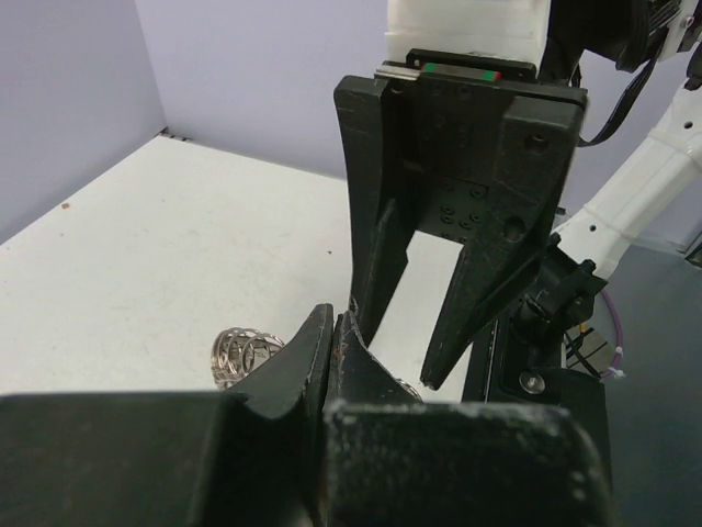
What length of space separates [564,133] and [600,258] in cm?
36.3

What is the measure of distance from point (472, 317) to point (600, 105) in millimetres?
620

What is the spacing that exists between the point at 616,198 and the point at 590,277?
0.271 ft

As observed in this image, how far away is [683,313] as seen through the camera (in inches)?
24.18

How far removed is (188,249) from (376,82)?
1.827 feet

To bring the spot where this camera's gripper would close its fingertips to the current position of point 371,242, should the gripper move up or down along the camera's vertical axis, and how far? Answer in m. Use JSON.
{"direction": "up", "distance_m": 0.028}

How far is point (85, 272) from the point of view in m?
0.611

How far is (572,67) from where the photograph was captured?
19.8 cm

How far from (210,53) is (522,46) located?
78.6cm

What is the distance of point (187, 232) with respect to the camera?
0.683 metres

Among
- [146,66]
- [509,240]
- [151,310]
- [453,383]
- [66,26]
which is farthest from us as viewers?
[146,66]

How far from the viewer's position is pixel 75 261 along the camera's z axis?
2.052 feet

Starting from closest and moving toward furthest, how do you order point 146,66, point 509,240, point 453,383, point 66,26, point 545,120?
1. point 545,120
2. point 509,240
3. point 453,383
4. point 66,26
5. point 146,66

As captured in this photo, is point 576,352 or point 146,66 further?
point 146,66

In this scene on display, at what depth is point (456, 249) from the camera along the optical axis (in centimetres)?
68.5

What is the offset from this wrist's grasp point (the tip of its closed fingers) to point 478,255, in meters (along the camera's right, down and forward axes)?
(0.055, -0.022, 0.016)

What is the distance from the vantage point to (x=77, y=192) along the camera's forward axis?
74.0 cm

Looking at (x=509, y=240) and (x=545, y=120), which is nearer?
(x=545, y=120)

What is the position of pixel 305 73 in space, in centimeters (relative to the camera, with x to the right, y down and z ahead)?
(-7.5, -34.1, 75.1)

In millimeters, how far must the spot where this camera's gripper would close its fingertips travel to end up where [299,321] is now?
428

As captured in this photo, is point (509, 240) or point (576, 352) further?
point (576, 352)

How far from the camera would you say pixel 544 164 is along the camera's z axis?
137 millimetres

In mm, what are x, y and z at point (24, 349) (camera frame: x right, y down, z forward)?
(-394, 99, 518)

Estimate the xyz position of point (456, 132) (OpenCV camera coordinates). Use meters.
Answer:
(0.041, -0.052, 0.163)

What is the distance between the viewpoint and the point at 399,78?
0.159 meters

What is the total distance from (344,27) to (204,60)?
0.292 meters

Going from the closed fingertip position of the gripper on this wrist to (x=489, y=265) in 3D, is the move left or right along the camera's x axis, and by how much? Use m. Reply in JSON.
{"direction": "right", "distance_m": 0.059}
